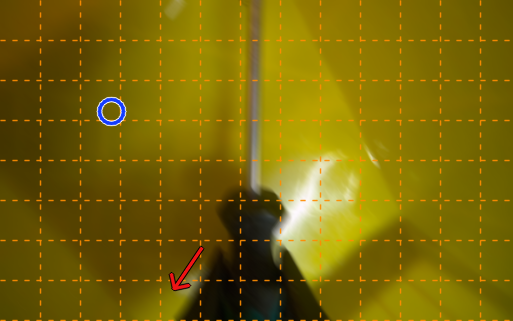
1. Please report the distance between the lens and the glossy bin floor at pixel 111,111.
about 8.0cm
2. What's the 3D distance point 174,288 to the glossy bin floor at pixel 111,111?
about 9.3cm
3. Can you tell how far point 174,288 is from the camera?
about 10.1cm
